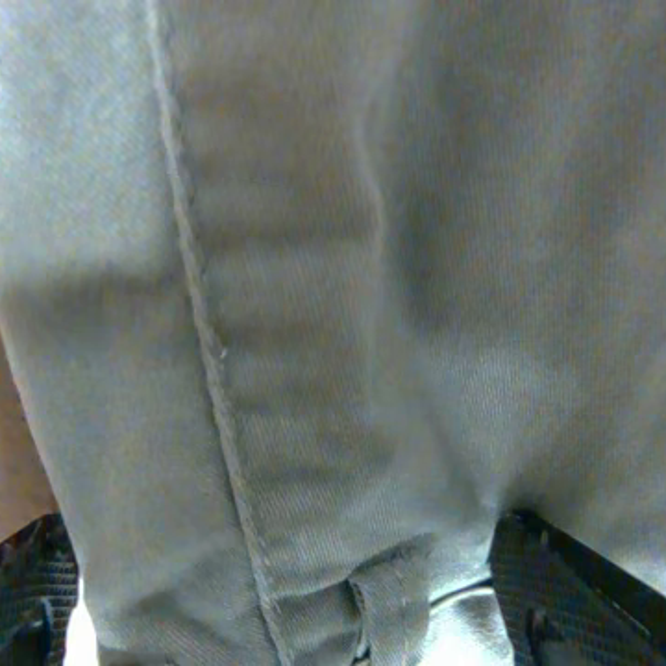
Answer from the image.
Q1. You're trying to reach the grey garment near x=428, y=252. Move left or right? Use a full sentence.
A1. To reach the grey garment, the hand has to go right.

Q2. quick one: wrist camera frame, up or down for the fingers to point at the grey garment
Use a full sentence.
A2. Aiming the end effector at the grey garment requires, in the camera image, a move up.

Q3. What's the along-axis gap between the gripper tips and the grey garment? [m] Use a full sentence.
A3. The remaining forward travel before the fingers are even with the grey garment is 0.005 meters.

